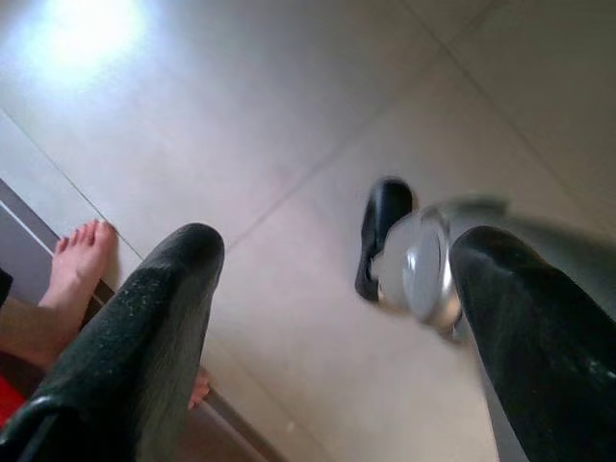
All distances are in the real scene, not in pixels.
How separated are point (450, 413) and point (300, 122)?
1.668 feet

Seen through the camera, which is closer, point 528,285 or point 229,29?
point 528,285

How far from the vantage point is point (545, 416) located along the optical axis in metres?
0.065

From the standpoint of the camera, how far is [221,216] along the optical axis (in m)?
0.616

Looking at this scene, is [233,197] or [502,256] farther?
[233,197]

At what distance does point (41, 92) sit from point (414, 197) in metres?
0.610

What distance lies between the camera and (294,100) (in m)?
0.591

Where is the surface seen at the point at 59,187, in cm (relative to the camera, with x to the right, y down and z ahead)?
(-41.3, -6.9, 63.7)

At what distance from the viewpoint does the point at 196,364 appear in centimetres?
8.8

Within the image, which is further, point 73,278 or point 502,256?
point 73,278

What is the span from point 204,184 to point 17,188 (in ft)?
1.038

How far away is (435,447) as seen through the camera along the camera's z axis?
615 mm

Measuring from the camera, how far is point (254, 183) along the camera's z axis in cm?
60.9

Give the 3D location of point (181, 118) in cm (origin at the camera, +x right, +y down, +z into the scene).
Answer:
(-20.3, -17.3, 60.9)

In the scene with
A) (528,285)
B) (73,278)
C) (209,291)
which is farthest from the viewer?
(73,278)

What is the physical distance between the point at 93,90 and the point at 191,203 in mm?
233

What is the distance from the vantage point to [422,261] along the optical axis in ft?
0.866

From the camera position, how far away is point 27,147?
2.080 ft

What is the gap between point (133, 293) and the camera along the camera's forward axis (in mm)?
66

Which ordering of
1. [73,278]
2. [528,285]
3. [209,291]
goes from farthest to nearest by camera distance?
1. [73,278]
2. [209,291]
3. [528,285]

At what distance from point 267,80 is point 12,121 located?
42.1cm

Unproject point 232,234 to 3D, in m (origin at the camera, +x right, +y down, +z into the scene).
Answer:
(-0.124, 0.008, 0.616)

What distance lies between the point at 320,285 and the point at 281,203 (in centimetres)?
14.1
